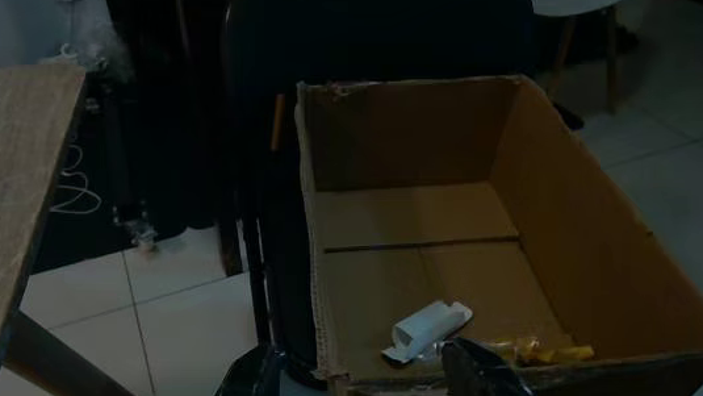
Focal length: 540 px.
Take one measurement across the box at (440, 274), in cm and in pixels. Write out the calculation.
Actual span: about 31.9 cm
Endpoints: (311, 285), (666, 255)
Apparent span = sqrt((666 - 311)^2 + (285 - 255)^2) = 356 px
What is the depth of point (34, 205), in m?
0.314
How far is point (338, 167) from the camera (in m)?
0.787
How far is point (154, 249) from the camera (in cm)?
133.9
